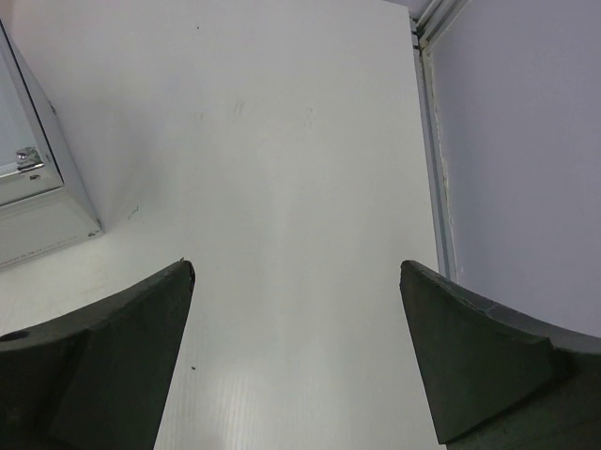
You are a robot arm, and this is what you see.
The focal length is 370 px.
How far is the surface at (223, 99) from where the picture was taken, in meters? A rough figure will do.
Roughly 0.45 meters.
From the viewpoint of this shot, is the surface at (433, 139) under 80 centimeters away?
Yes.
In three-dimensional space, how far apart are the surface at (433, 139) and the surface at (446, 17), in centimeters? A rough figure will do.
Roughly 20 centimeters.
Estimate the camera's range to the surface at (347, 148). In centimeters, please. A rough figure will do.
Roughly 48 centimeters.
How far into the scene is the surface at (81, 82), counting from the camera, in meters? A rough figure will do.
Roughly 0.41 meters.
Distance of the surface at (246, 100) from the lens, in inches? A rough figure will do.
Roughly 18 inches.
